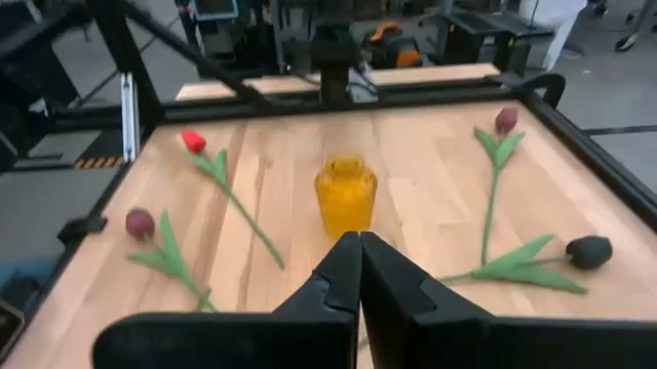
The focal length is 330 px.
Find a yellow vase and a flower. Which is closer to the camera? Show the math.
Yellow vase: pixel (345, 180), depth ≈ 36.7 cm
Flower: pixel (192, 138), depth ≈ 55.6 cm
Comparison: 36.7 < 55.6
Answer: yellow vase
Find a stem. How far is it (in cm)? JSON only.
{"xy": [496, 170], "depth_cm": 49.6}
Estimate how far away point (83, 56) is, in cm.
339.9
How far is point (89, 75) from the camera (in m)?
3.071
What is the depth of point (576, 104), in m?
2.308
